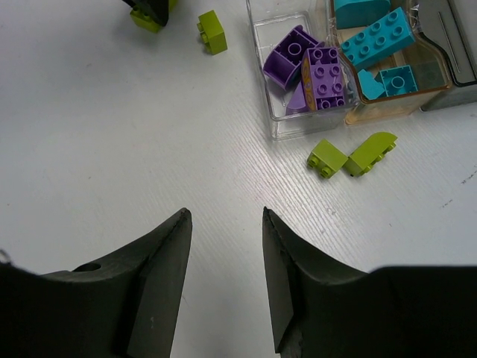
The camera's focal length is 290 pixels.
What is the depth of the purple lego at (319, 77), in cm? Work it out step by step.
Actual span ≈ 3.6 cm
Endpoints: (303, 80), (341, 75)
Span in pixels = sqrt((341 - 303)^2 + (80 - 75)^2) = 38 px
Distance from the camera = focal length * actual span / span in pixels = 290 * 3.6 / 38 = 27.5 cm
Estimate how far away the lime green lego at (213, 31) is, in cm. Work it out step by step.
Actual span ≈ 2.6 cm
Endpoints: (201, 37), (222, 28)
Span in pixels = sqrt((222 - 201)^2 + (37 - 28)^2) = 23 px
Distance from the camera = focal length * actual span / span in pixels = 290 * 2.6 / 23 = 32.8 cm
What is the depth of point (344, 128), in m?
0.319
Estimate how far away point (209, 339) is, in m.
0.290
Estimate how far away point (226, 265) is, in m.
0.302
